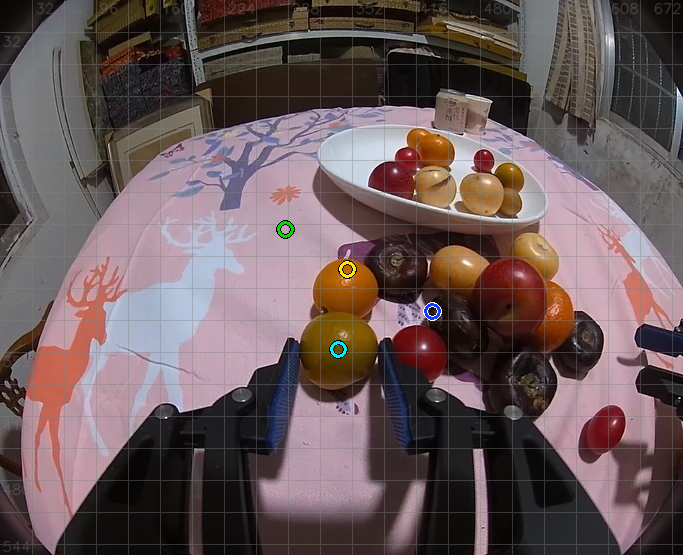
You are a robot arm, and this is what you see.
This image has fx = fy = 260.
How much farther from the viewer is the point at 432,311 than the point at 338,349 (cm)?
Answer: 2.1 centimetres
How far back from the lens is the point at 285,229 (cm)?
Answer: 21.7 centimetres
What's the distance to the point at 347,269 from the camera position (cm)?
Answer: 14.2 centimetres
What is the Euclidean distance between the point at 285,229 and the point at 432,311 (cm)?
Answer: 14.1 centimetres
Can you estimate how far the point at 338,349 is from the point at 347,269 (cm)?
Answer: 4.9 centimetres
